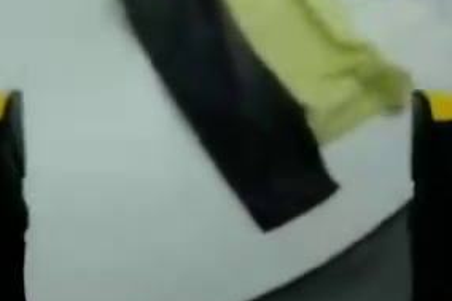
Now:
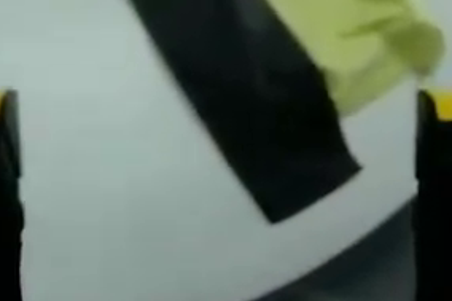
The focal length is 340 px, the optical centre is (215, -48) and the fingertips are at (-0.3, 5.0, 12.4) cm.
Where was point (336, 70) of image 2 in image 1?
[314, 106]
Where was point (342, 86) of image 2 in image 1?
[320, 120]
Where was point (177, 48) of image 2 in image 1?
[181, 88]
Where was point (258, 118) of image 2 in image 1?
[250, 144]
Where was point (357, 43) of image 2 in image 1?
[332, 84]
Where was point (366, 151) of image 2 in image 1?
[343, 173]
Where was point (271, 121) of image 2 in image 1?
[260, 146]
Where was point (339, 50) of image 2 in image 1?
[317, 89]
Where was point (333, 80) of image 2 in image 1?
[312, 114]
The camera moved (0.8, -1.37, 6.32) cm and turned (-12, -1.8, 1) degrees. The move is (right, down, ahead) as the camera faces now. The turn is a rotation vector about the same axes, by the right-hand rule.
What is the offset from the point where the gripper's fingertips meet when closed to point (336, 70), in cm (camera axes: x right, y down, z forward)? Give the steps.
Match in image 1: (314, 106)
Lens distortion: too large to triangulate
Depth ≈ 24.4 cm
Right of the camera ≈ 9.6 cm
Down from the camera ≈ 9.3 cm
Offset = (right, down, depth) - fingertips = (9.6, 9.3, 24.4) - (-0.3, 5.0, 12.4) = (9.9, 4.3, 12.0) cm
Between the fingers? no
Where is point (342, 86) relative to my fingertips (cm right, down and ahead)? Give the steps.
Match in image 1: (320, 120)
Lens distortion: too large to triangulate
Depth ≈ 23.9 cm
Right of the camera ≈ 10.1 cm
Down from the camera ≈ 10.6 cm
Offset = (right, down, depth) - fingertips = (10.1, 10.6, 23.9) - (-0.3, 5.0, 12.4) = (10.4, 5.6, 11.5) cm
Between the fingers? no
